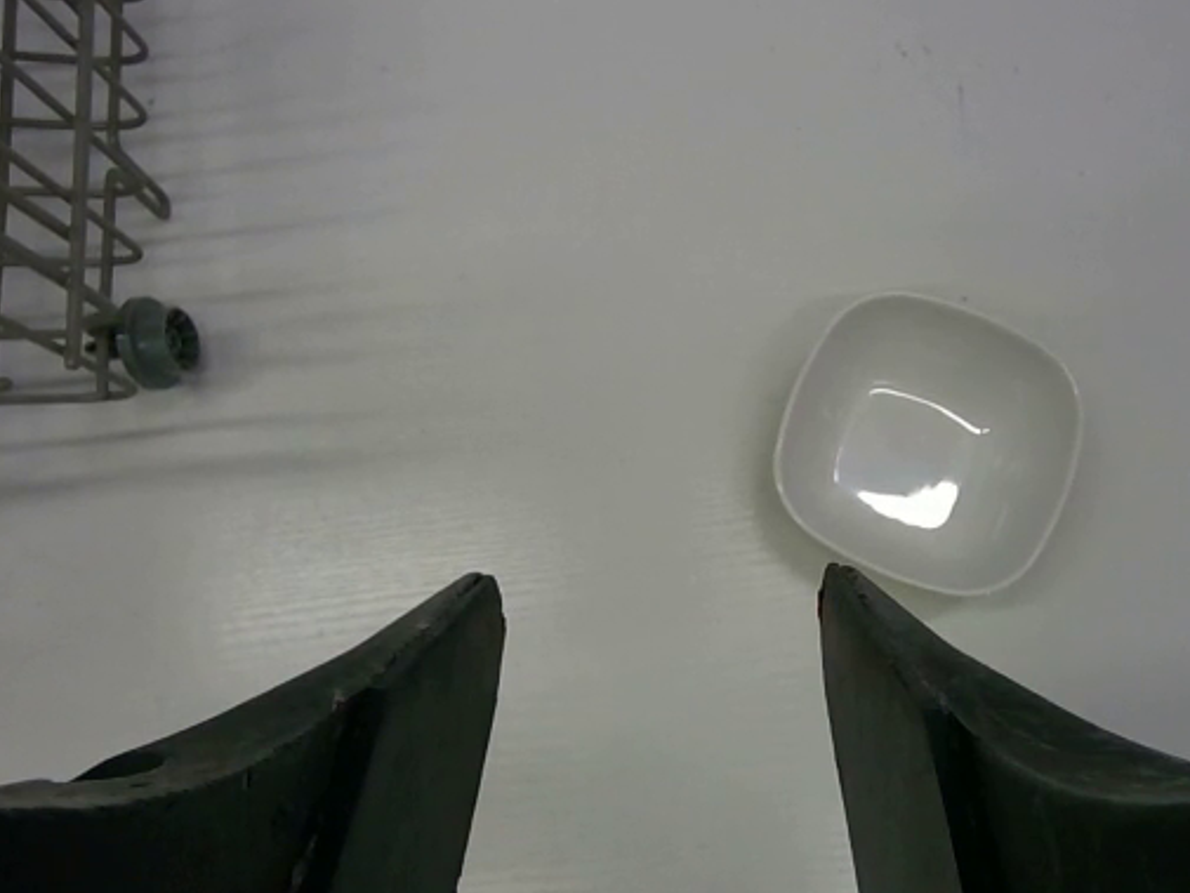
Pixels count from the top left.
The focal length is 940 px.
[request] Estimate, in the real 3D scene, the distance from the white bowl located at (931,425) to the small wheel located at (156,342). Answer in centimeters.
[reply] 30.1 centimeters
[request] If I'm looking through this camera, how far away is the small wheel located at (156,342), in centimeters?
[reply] 34.7 centimeters
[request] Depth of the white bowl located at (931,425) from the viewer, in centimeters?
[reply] 37.8 centimeters
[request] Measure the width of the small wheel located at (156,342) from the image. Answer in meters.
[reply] 0.033 meters
